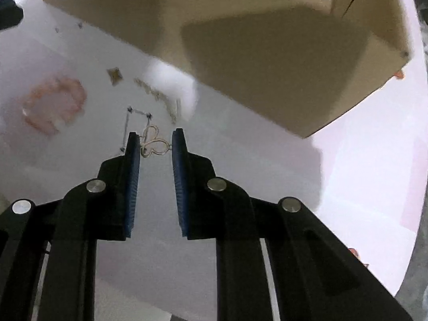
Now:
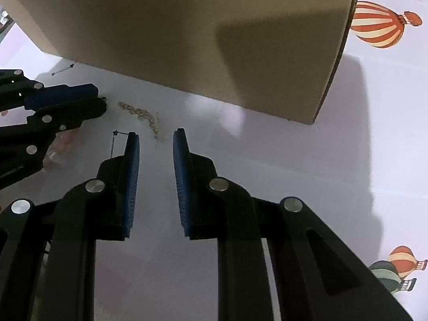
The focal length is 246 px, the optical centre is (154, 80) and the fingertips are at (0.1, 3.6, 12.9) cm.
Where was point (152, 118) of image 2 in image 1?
[159, 98]
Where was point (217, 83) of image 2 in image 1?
[228, 81]
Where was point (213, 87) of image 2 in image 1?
[222, 82]
